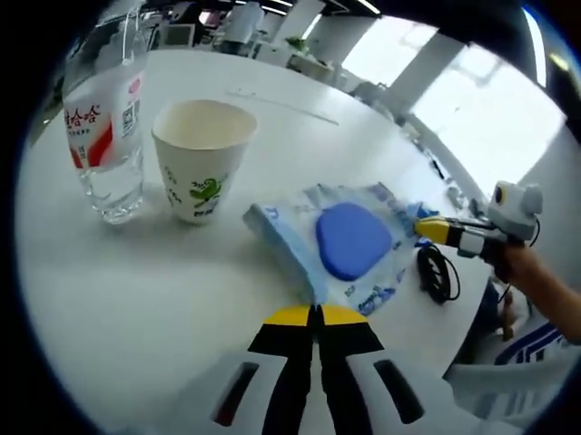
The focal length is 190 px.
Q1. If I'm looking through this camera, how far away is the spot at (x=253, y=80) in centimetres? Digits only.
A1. 41.3

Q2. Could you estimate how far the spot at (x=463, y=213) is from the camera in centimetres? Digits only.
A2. 74.6

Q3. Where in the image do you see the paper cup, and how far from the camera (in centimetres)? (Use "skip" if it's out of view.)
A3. (x=202, y=159), 8.7 cm

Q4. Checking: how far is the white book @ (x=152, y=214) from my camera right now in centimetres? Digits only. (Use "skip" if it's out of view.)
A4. skip

